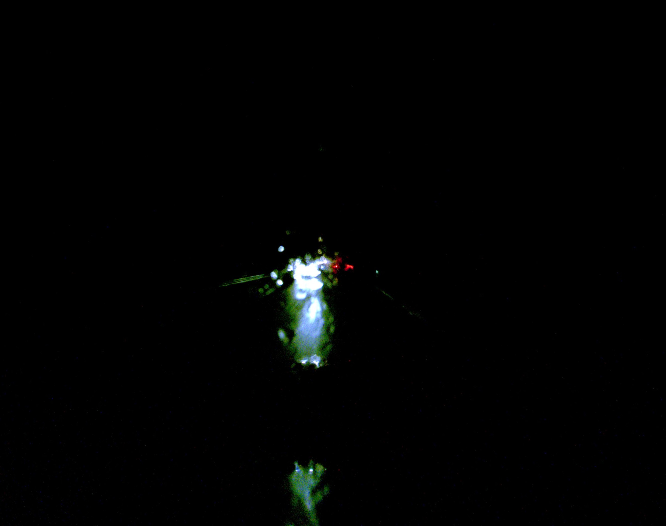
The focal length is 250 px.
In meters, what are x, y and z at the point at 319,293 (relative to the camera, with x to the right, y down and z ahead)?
(-0.87, 1.49, 11.77)

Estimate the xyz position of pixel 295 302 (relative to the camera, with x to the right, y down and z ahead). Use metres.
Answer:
(-1.57, 1.50, 9.21)

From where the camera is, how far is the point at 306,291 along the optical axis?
40.2 feet

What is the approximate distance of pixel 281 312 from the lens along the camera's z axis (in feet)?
24.1

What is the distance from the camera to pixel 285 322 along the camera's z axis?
6468 millimetres

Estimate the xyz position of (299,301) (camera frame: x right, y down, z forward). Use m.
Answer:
(-1.47, 1.51, 9.54)

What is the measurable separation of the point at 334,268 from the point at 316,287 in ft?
56.1

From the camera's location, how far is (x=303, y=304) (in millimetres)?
8708

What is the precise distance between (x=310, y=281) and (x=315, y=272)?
987mm

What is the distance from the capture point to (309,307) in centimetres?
799

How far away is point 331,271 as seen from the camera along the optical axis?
102 feet

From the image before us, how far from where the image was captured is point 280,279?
2270cm

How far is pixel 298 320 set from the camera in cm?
648

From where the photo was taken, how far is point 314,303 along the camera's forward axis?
29.0 feet
